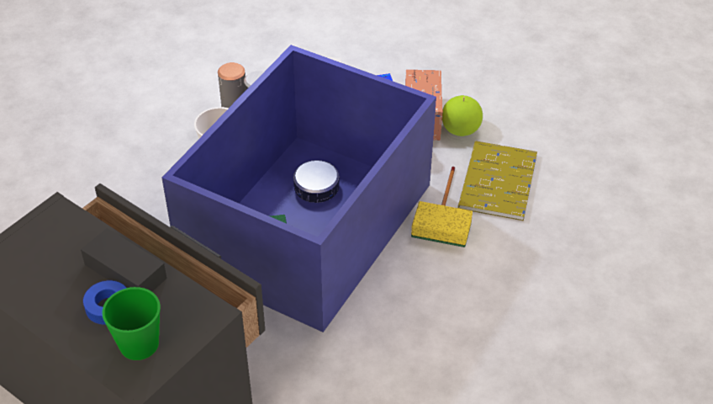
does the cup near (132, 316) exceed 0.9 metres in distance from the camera Yes.
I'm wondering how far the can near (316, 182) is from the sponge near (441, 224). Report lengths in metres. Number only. 0.25
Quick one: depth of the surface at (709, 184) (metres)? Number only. 2.08
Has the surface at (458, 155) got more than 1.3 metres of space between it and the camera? Yes.
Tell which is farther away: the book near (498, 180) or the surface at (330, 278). book near (498, 180)
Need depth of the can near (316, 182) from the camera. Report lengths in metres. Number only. 2.02
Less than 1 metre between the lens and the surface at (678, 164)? No.
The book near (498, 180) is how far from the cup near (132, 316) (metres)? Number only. 0.85
